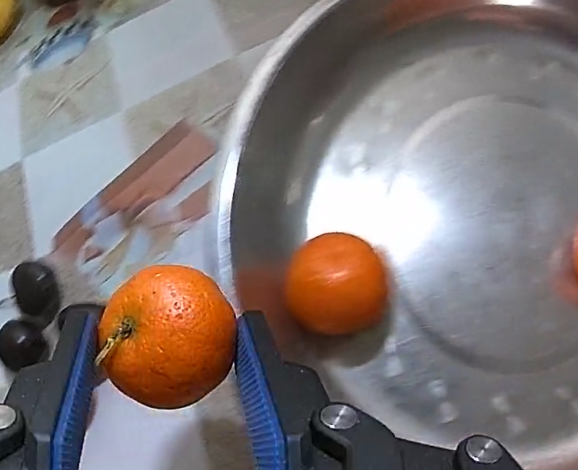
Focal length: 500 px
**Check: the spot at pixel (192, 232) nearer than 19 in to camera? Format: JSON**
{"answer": true}

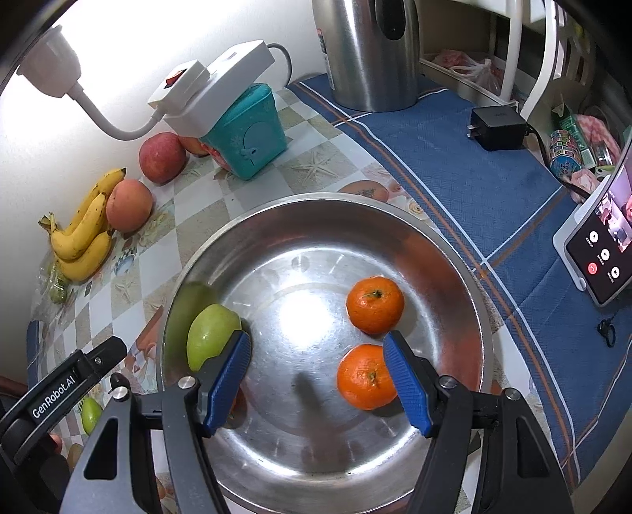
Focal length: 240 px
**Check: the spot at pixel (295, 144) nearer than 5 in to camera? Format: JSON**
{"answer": false}

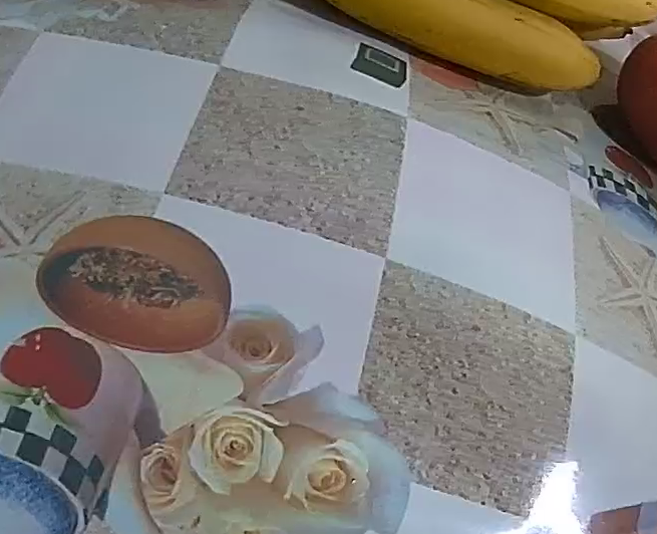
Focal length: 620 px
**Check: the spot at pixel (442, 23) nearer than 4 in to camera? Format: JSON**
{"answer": false}

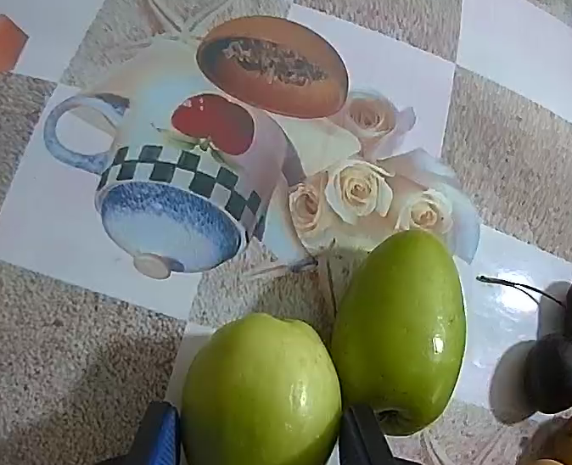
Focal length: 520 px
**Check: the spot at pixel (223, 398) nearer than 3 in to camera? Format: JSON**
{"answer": false}

